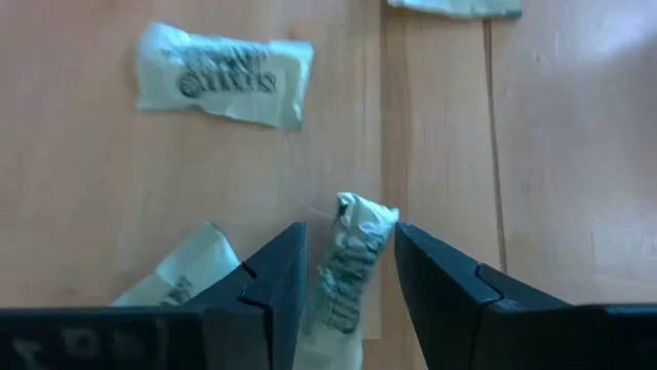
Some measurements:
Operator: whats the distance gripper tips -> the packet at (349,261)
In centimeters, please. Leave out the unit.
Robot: 1
